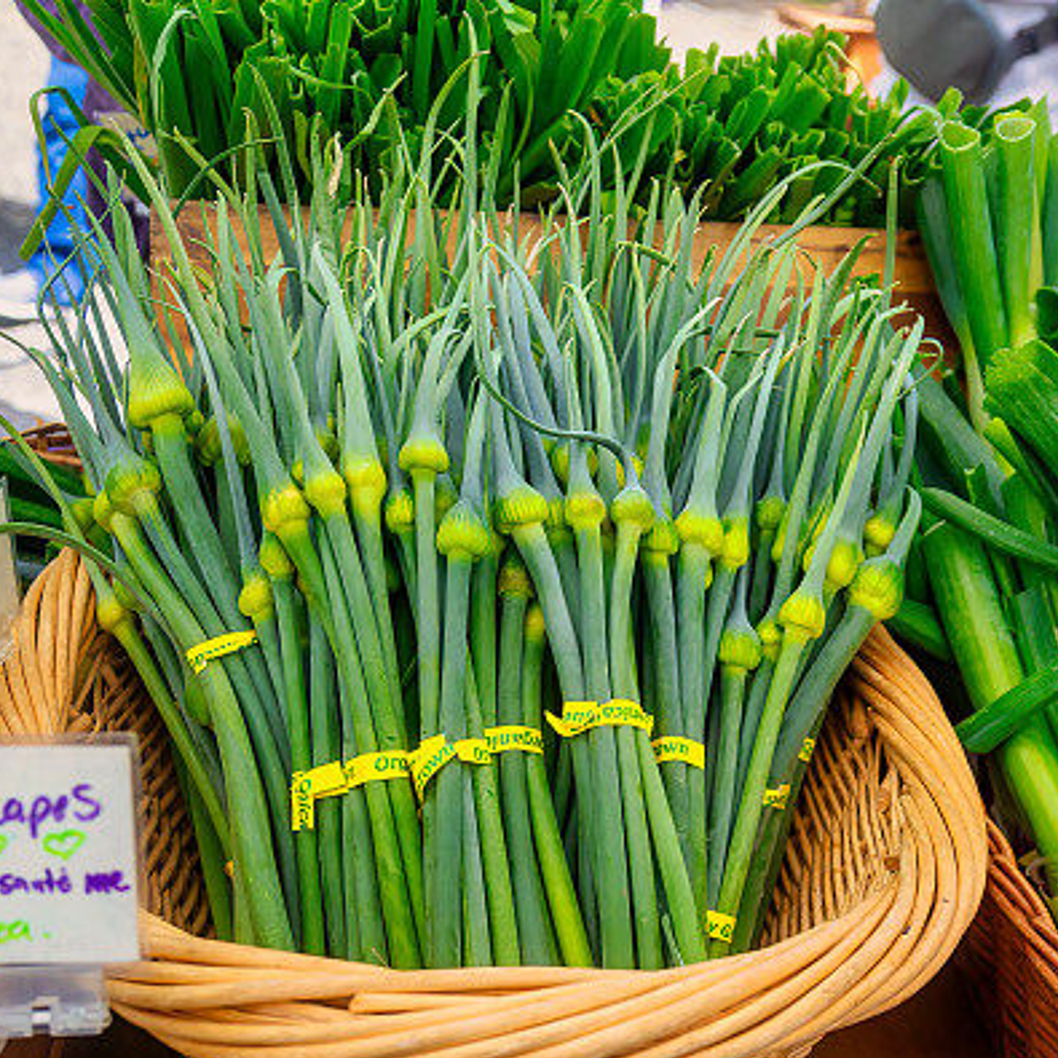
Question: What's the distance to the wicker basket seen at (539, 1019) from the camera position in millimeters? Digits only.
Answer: 701

